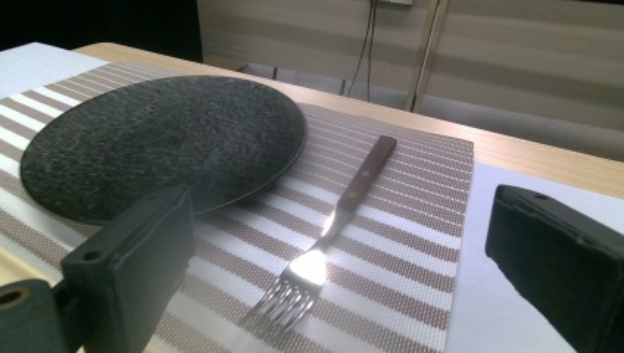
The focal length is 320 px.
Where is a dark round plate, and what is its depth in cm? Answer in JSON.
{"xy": [205, 133], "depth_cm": 28.0}
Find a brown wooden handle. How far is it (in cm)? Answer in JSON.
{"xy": [353, 194], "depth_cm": 22.4}
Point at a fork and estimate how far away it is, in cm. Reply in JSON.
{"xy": [289, 299], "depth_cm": 17.0}
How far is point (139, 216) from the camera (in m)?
0.072
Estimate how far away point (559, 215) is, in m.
0.073
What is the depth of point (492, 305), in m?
0.170
